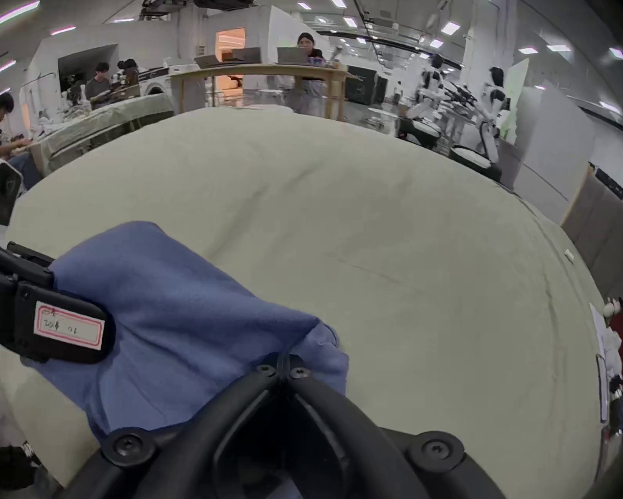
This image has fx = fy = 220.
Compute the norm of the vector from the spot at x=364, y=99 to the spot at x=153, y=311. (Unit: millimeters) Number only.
8213
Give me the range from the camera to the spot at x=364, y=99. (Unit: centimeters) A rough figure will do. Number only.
630
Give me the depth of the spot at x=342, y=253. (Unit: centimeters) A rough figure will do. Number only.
25
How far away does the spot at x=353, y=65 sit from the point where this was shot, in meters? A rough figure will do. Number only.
5.65
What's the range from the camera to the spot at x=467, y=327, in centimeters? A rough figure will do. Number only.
19
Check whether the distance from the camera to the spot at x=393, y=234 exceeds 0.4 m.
No
